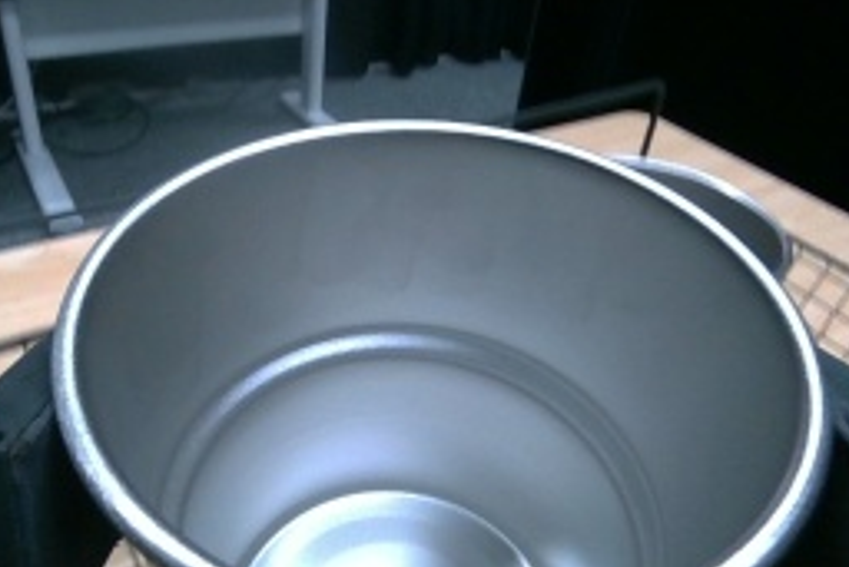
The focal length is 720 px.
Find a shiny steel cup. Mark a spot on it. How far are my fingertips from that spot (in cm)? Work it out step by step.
Where the fingertips would meet: pixel (399, 356), depth: about 11.4 cm
Shiny steel cup: pixel (439, 382), depth: about 12.1 cm
Ahead = object depth - fingertip depth = 12.1 - 11.4 = 0.7 cm
Right of the fingertips: about 0.7 cm
Down from the fingertips: about 0.5 cm
Distance = sqrt(ahead^2 + right^2 + down^2) = sqrt(0.7^2 + 0.7^2 + 0.5^2) = 1.1 cm
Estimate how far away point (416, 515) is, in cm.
13.5
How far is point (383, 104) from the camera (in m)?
2.20
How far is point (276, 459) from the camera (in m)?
0.12
